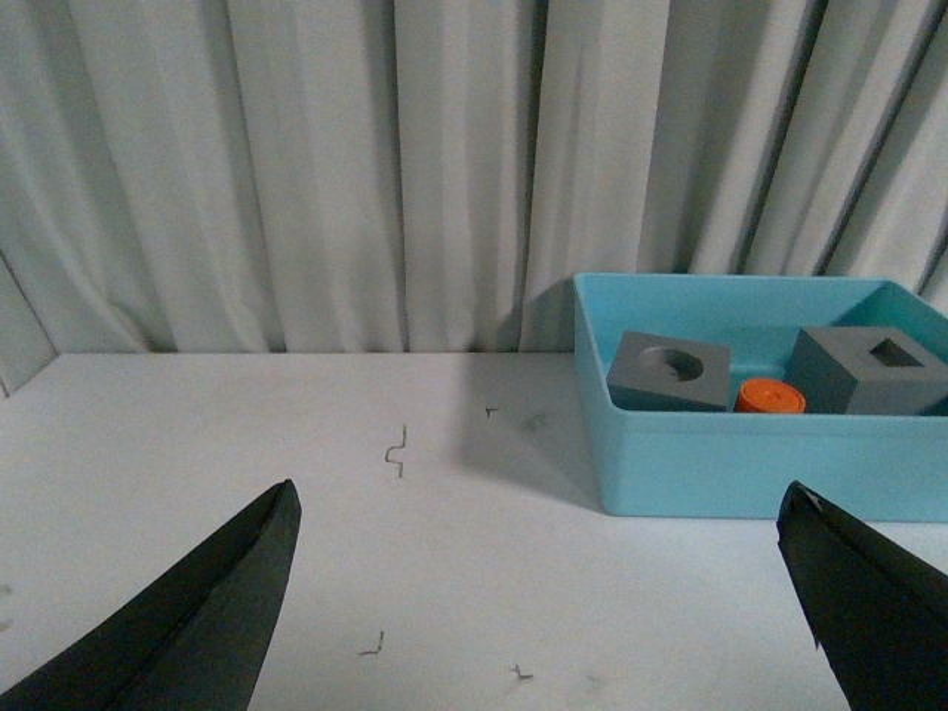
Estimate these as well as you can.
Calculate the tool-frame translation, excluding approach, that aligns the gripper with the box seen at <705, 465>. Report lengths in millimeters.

You'd move 153 mm right and 197 mm down.

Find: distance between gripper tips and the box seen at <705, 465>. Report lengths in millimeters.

I'd put it at 348 mm.

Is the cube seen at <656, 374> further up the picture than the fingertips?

Yes.

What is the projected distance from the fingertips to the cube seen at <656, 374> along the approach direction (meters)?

Roughly 0.325 m ahead of the tips.

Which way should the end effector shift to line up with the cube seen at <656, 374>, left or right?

Pretty sure it's right.

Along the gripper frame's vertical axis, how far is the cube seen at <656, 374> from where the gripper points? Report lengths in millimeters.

Move the gripper 172 mm down.

